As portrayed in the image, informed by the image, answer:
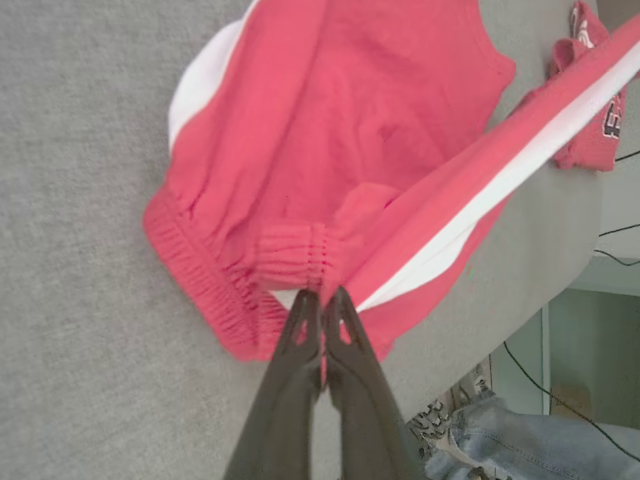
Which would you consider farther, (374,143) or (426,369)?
(426,369)

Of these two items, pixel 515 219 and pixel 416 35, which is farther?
pixel 515 219

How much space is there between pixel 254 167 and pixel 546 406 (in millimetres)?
1154

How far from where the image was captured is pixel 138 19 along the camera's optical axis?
5.95 inches

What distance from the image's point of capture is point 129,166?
0.150 m

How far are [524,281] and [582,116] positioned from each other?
0.990ft

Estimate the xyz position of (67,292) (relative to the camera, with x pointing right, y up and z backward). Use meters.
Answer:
(-0.096, -0.020, -0.139)

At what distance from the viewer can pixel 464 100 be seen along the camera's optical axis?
0.895 feet

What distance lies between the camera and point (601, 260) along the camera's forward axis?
829 mm

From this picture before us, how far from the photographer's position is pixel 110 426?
0.496 feet

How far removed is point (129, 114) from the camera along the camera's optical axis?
5.90 inches

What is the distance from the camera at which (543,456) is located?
70.1 cm

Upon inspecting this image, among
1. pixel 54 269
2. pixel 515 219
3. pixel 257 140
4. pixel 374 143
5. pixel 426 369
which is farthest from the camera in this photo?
pixel 515 219

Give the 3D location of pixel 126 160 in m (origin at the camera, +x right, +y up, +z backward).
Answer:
(-0.078, 0.032, -0.149)

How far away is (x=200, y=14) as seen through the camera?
0.166 metres

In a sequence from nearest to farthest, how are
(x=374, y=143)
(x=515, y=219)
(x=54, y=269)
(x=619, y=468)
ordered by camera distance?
(x=54, y=269), (x=374, y=143), (x=515, y=219), (x=619, y=468)

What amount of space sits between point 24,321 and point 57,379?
0.086 feet

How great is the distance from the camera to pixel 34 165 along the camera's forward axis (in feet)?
0.431

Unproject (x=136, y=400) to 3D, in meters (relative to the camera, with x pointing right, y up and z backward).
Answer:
(-0.081, -0.070, -0.157)

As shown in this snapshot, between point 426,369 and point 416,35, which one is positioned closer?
point 416,35

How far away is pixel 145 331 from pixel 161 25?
12.9 centimetres

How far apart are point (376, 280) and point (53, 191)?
0.121 m

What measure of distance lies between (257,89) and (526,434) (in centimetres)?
88.1
